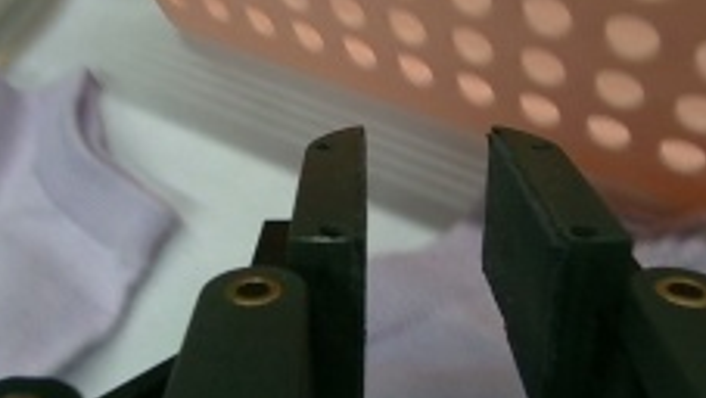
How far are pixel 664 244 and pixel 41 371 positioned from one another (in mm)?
138

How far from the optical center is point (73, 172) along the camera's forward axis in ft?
0.611

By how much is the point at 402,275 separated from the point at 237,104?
3.02 inches

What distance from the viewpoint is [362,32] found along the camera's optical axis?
15.1 cm

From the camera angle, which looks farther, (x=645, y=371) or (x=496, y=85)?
(x=496, y=85)

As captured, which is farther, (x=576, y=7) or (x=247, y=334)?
(x=576, y=7)

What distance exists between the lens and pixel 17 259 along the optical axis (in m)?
0.176

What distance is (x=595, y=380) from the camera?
8.0 centimetres

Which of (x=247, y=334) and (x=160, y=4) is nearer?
(x=247, y=334)

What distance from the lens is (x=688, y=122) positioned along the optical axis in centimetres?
12.2

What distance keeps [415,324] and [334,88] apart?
78 mm

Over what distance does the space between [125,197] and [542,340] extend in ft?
0.423

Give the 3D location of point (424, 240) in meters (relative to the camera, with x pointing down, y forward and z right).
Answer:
(0.010, 0.162, 0.017)

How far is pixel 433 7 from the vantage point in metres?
0.130

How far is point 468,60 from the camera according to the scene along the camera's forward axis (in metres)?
0.140

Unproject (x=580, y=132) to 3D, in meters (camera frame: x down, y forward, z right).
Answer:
(-0.014, 0.143, 0.049)

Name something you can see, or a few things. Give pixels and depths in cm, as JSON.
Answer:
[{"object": "smaller lilac sock", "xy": [443, 374], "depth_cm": 12.7}, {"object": "pink basket", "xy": [679, 1], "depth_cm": 9.8}]

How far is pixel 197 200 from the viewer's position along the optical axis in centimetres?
17.8
